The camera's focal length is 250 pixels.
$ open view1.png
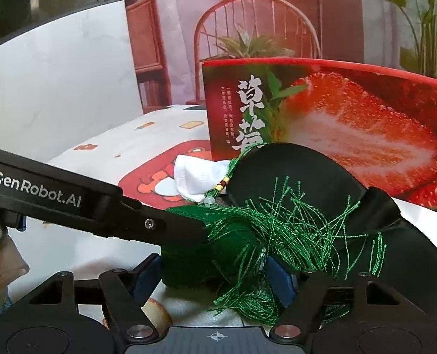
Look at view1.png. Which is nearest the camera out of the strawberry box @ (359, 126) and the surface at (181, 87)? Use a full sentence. Between the strawberry box @ (359, 126) and the surface at (181, 87), the one that comes first in depth is the strawberry box @ (359, 126).
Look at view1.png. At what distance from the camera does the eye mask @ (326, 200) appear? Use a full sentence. The z-distance from the camera to the eye mask @ (326, 200) is 17.3 cm.
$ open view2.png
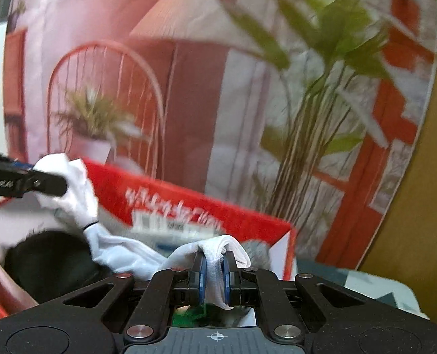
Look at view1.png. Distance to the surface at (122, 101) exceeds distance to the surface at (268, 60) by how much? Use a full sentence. The camera's distance to the surface at (122, 101) is greater than its distance to the surface at (268, 60) by 92.1 cm.
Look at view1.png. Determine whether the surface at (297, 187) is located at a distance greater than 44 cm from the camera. No.
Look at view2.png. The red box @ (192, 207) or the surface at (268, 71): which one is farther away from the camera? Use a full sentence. Comparing how far the red box @ (192, 207) and the surface at (268, 71) are from the camera, the farther is the surface at (268, 71).
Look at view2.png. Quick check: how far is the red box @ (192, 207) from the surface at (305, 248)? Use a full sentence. The surface at (305, 248) lies at a distance from the red box @ (192, 207) of about 34.5 cm.
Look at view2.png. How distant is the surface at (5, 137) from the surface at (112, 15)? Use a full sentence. The direct distance between the surface at (112, 15) and the surface at (5, 137) works out to 69.4 cm.
